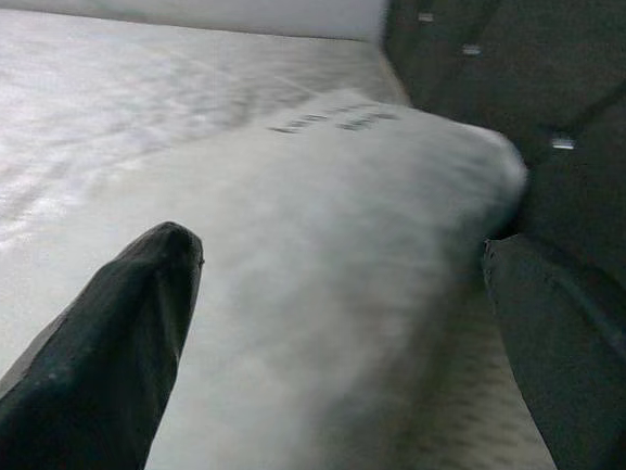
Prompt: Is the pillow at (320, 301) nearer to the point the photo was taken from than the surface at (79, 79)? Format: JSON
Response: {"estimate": true}

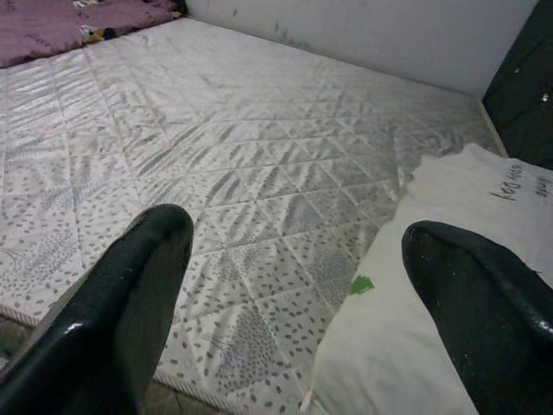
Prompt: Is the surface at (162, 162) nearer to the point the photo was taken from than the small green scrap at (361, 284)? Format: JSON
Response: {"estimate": false}

